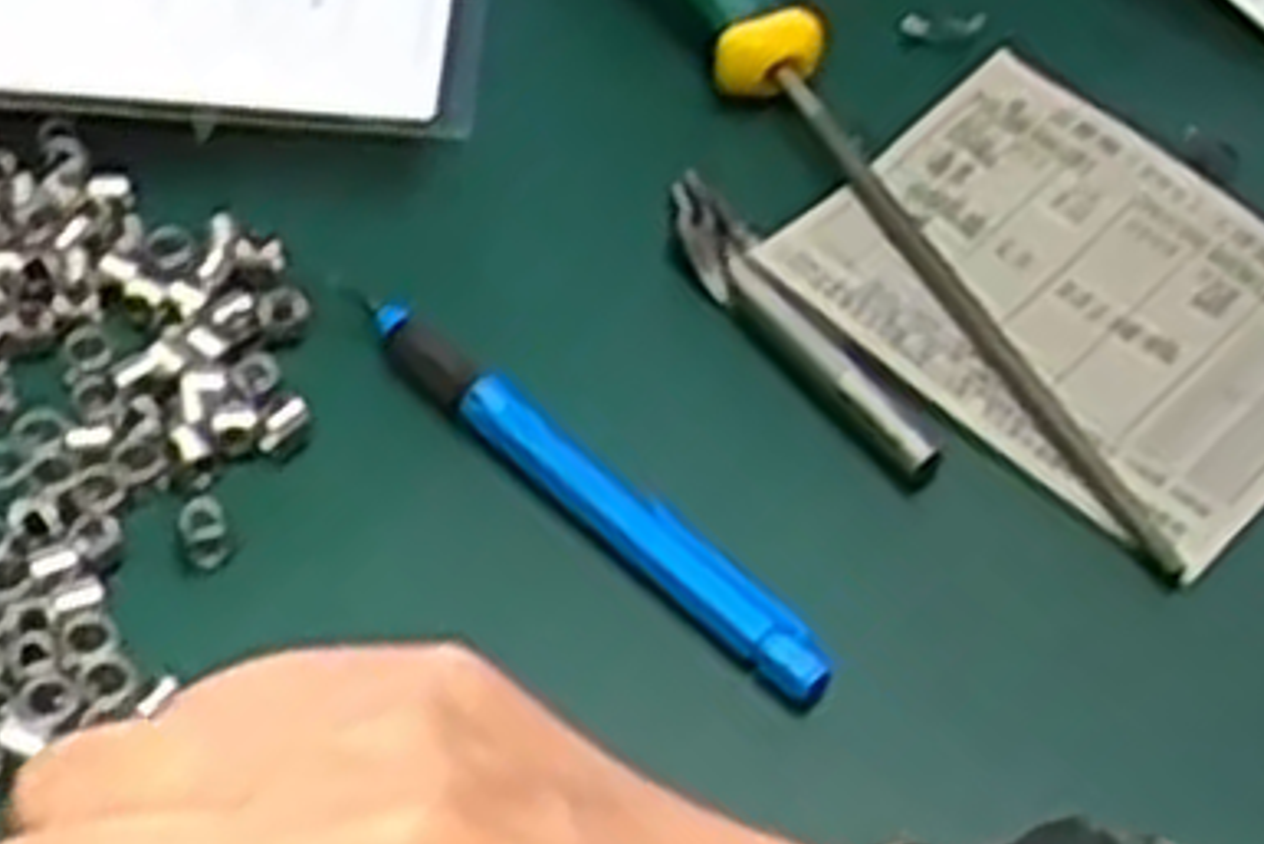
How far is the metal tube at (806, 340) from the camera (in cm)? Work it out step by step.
Edge pixels: (669, 196), (922, 486)
Real size across the view ≈ 7.7 cm
Apparent size = √((922 − 669)² + (486 − 196)²) = 385 px
Focal length ≈ 2330 px
Distance = focal length × real size ÷ apparent size = 2330 × 7.7 ÷ 385 = 46.6 cm
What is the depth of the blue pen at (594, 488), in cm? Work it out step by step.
Edge pixels: (370, 310), (827, 688)
Real size across the view ≈ 11.1 cm
Apparent size = √((827 − 370)² + (688 − 310)²) = 593 px
Distance = focal length × real size ÷ apparent size = 2330 × 11.1 ÷ 593 = 43.6 cm
